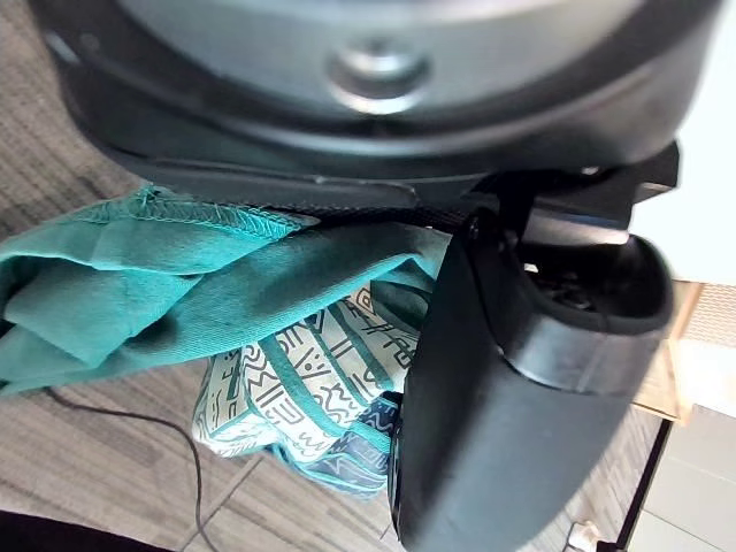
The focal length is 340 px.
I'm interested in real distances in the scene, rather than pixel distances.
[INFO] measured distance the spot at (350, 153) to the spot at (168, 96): 0.025 metres
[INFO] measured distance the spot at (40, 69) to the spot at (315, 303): 0.602 metres
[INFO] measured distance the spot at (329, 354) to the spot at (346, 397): 0.013 metres
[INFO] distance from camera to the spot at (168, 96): 0.045 metres
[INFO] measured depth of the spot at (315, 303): 0.094 metres
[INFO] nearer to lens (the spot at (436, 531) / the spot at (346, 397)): the spot at (436, 531)
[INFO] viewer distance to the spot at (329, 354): 0.097 metres
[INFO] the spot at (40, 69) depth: 0.421 metres
